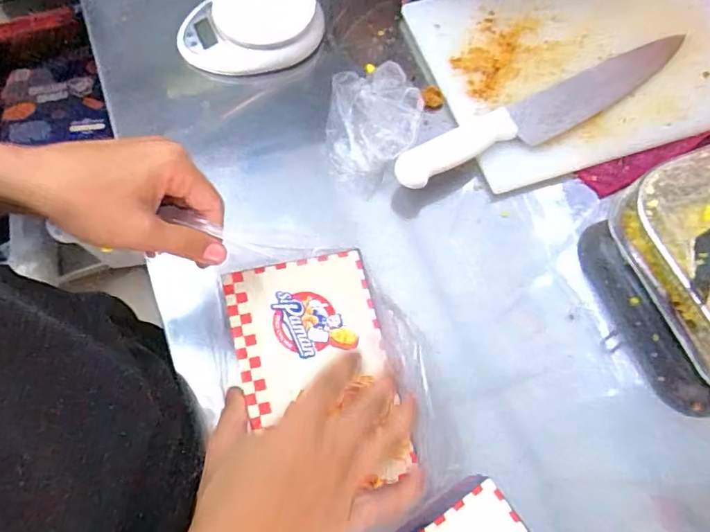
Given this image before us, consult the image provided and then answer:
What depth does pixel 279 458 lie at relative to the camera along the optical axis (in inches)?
13.14

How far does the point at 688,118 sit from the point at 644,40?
0.103 m

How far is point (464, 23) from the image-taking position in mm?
590

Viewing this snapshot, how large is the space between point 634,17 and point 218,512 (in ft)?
2.059

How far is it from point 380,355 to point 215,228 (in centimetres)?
15.3

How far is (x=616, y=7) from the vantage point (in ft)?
1.965

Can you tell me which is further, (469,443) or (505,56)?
(505,56)

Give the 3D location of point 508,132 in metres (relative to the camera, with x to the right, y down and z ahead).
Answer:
(0.149, -0.130, 0.530)

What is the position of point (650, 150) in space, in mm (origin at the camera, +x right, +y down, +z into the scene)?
(294, -115, 542)

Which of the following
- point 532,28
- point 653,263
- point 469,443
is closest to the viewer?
point 469,443

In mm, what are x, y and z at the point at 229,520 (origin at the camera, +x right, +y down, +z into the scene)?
(-72, 147, 313)

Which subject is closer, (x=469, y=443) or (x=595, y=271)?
(x=469, y=443)

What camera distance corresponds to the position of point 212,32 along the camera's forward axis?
581 mm

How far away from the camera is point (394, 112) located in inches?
20.64

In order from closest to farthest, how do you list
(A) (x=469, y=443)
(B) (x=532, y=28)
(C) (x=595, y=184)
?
(A) (x=469, y=443), (C) (x=595, y=184), (B) (x=532, y=28)

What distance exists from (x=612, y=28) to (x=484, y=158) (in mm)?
222

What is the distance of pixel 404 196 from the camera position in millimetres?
548

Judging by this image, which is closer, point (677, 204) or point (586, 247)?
point (677, 204)

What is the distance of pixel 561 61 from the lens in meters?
0.574

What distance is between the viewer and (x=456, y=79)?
1.849 ft

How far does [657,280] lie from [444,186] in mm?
208

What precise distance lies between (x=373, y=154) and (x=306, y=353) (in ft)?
0.701

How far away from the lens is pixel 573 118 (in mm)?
546
